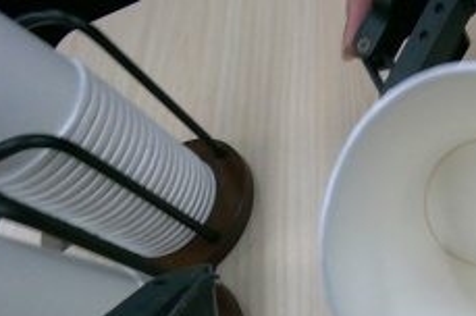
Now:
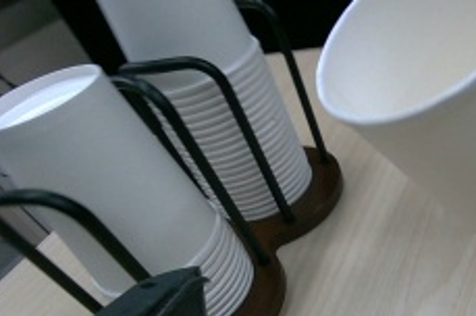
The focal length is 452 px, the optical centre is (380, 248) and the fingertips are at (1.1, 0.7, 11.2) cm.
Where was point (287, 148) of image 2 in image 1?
[176, 168]
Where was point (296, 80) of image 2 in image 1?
[135, 73]
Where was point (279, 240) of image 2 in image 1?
[213, 262]
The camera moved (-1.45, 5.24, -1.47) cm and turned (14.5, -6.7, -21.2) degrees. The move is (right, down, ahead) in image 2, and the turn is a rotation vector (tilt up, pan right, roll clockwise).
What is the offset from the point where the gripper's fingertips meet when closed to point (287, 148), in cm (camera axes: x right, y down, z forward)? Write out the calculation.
In image 1: (176, 168)
Lens distortion: small
With the camera's turn undone = (176, 168) rotated by (-14.5, 6.7, 21.2) degrees = (260, 227)
Shift in y = 227 − 148 = 79 px
Pixels from centre = 227 − 248 = -21 px
Depth = (focal length × move down − pixels from centre × move ahead) / shift = (452 × 5.24 − (-21) × (-1.47)) / 79 = (2368.48 − 30.87) / 79 = 2337.61 / 79 = 29.6 cm
Right of the camera = (x − centre x) × depth / focal length = (287 − 380) × 29.6 / 452 = -6.1 cm
Down from the camera = (y − centre y) × depth / focal length = (148 − 248) × 29.6 / 452 = -6.5 cm
Offset = (right, down, depth) − fingertips = (-6.1, -6.5, 29.6) − (1.1, 0.7, 11.2) = (-7.2, -7.2, 18.4) cm
Between the fingers? no
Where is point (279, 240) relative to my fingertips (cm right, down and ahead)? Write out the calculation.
In image 1: (213, 262)
Lens distortion: small
With the camera's turn undone = (213, 262) rotated by (-14.5, 6.7, 21.2) degrees = (252, 322)
Shift in y = 322 − 240 = 82 px
Pixels from centre = 322 − 248 = 74 px
Depth = (focal length × move down − pixels from centre × move ahead) / shift = (452 × 5.24 − 74 × (-1.47)) / 82 = (2368.48 − (-108.78)) / 82 = 2477.26 / 82 = 30.2 cm
Right of the camera = (x − centre x) × depth / focal length = (279 − 380) × 30.2 / 452 = -6.7 cm
Down from the camera = (y − centre y) × depth / focal length = (240 − 248) × 30.2 / 452 = -0.5 cm
Offset = (right, down, depth) − fingertips = (-6.7, -0.5, 30.2) − (1.1, 0.7, 11.2) = (-7.8, -1.2, 19.0) cm
Between the fingers? no
